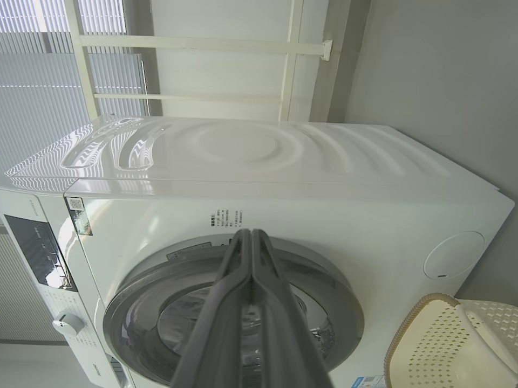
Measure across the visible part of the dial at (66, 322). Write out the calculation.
Actual size: about 4.8 cm
Opposite edges: (57, 316), (79, 331)
Apparent size = sqrt((79 - 57)^2 + (331 - 316)^2) = 27 px
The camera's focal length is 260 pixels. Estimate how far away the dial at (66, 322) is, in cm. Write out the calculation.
Distance from the camera = focal length * actual size / apparent size = 260 * 4.8 / 27 = 46.2 cm
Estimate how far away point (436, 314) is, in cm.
43.7
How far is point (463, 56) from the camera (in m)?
0.509
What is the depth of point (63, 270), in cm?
41.1
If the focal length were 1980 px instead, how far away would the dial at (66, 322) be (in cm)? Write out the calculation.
Distance from the camera = focal length * actual size / apparent size = 1980 * 4.8 / 27 = 352.0 cm
